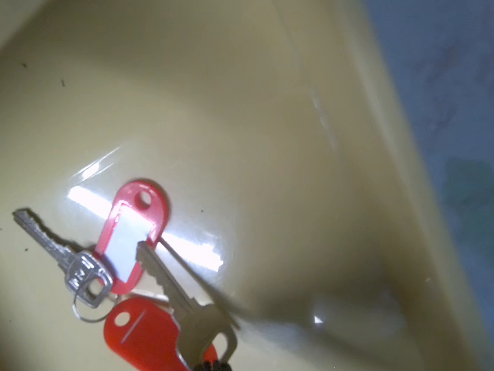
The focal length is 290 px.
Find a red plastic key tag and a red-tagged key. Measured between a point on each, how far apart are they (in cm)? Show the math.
Red plastic key tag: pixel (139, 214), depth: about 11.6 cm
Red-tagged key: pixel (139, 326), depth: about 12.3 cm
Gap in the image plane: about 4.5 cm
Depth gap = 12.3 - 11.6 = 0.7 cm
Straight-line distance = sqrt(gap in the image plane^2 + depth gap^2) = sqrt(4.5^2 + 0.7^2) = 4.6 cm
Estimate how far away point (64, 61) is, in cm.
10.8
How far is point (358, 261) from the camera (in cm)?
10.2
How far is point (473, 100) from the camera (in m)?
0.085
